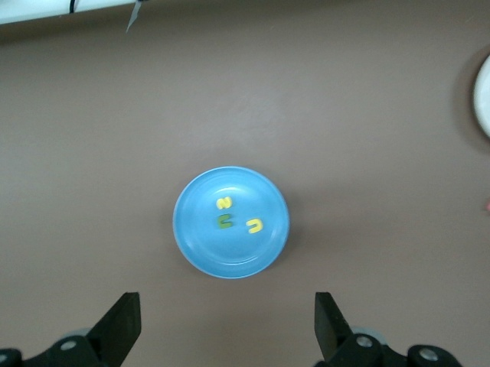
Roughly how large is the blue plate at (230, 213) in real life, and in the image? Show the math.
True size: about 20.0 cm
Opposite edges: (173, 222), (289, 222)
Size in pixels = 289 - 173 = 116 px
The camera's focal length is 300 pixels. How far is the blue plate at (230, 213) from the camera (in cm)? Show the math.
Depth = focal length * true size / size in pixels = 300 * 20.0 / 116 = 51.7 cm
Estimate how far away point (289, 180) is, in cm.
52.7
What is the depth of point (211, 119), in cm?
52.0
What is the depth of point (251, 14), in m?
0.501
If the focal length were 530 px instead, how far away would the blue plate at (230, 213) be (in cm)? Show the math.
Depth = focal length * true size / size in pixels = 530 * 20.0 / 116 = 91.4 cm
